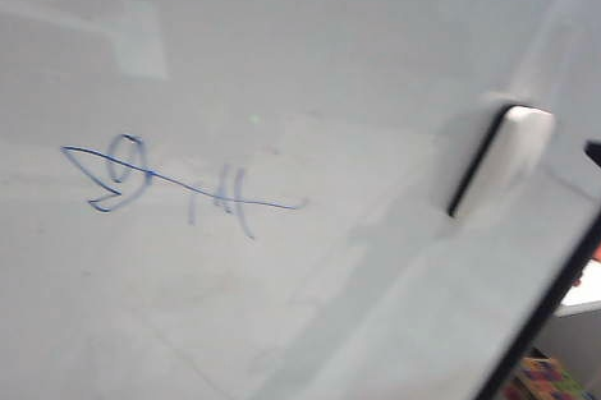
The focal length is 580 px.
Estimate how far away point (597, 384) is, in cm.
170.5
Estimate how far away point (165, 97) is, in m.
0.354
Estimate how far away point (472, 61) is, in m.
0.481
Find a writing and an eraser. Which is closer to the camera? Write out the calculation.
Writing: at (180, 184), depth ≈ 39.3 cm
Eraser: at (501, 151), depth ≈ 54.2 cm
Comparison: 39.3 < 54.2
Answer: writing
